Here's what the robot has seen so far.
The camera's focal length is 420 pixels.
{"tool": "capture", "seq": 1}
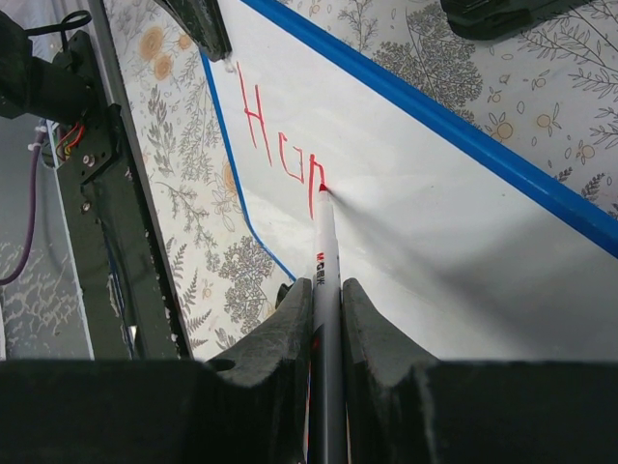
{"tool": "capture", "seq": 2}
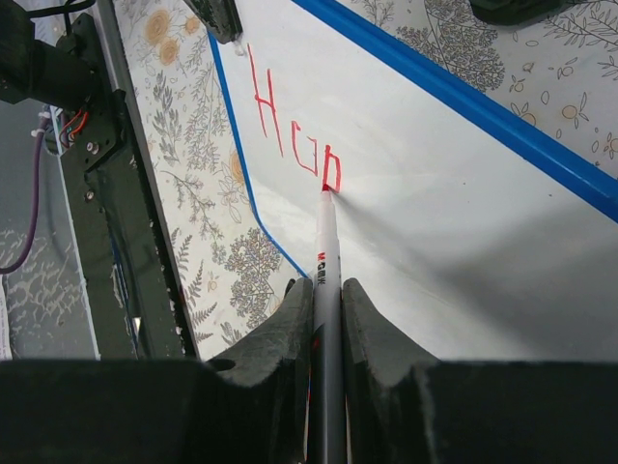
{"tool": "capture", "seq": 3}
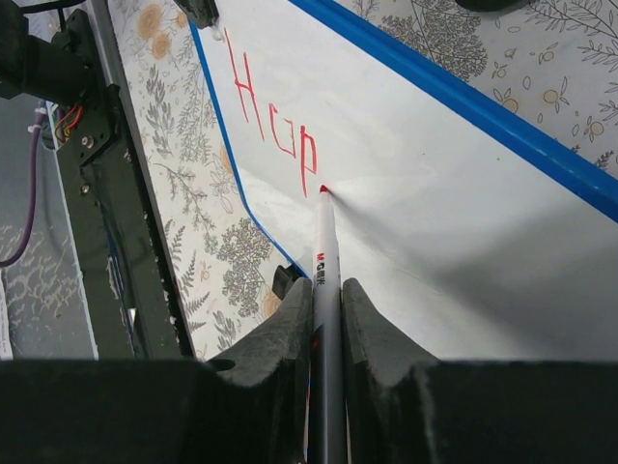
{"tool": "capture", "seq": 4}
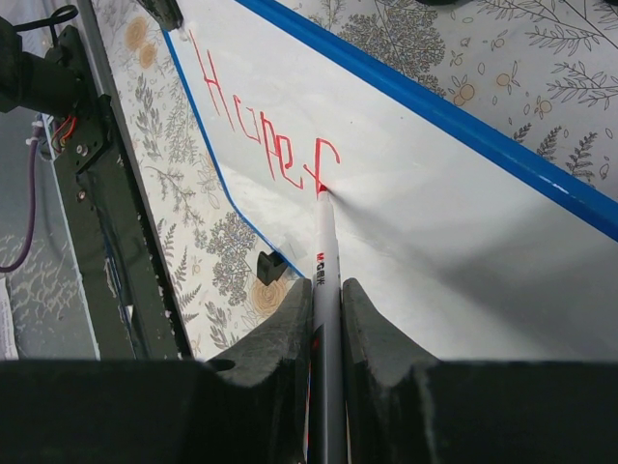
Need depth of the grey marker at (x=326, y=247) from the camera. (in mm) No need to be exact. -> 156
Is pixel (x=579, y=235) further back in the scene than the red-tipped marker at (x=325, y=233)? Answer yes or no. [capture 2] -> no
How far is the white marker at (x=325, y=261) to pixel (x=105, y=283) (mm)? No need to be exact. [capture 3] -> 394
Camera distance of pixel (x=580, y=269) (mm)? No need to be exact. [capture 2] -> 98
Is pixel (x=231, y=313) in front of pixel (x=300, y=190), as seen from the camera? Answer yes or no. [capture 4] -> no
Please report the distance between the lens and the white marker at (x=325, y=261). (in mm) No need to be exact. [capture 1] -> 145
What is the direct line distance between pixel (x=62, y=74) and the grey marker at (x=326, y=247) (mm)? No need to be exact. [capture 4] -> 505
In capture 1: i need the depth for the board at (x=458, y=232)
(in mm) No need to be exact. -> 131
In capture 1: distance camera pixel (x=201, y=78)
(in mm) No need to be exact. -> 435
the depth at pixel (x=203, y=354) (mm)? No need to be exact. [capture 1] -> 392
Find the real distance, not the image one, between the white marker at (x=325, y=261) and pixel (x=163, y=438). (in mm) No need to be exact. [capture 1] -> 116
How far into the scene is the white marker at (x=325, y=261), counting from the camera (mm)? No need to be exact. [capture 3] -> 149
